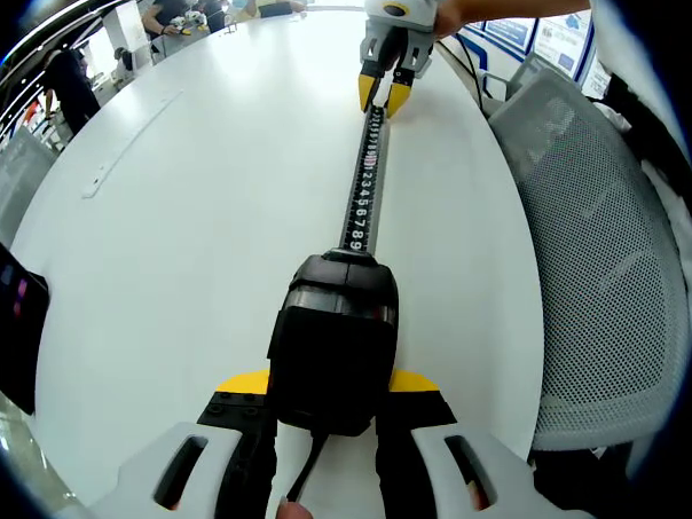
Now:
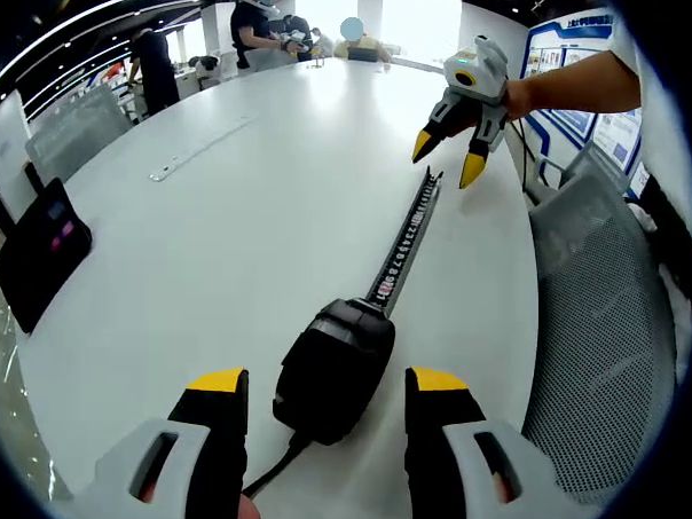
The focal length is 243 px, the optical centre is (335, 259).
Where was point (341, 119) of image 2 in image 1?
[265, 73]
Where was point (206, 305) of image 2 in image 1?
[172, 309]
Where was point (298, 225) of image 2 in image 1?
[243, 189]
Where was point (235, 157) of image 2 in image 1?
[162, 142]
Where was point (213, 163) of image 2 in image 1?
[141, 156]
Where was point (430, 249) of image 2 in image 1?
[392, 179]
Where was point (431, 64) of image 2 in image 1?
[346, 5]
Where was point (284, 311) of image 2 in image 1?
[254, 287]
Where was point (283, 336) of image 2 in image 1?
[261, 316]
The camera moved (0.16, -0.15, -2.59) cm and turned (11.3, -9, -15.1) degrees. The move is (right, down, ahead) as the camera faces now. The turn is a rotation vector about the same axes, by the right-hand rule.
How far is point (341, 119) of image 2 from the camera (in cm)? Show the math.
Match in image 1: (265, 73)
Lens distortion: too large to triangulate
Estimated depth ≈ 48.3 cm
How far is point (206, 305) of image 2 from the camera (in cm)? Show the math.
Match in image 1: (172, 309)
Lens distortion: too large to triangulate
Estimated depth ≈ 20.6 cm
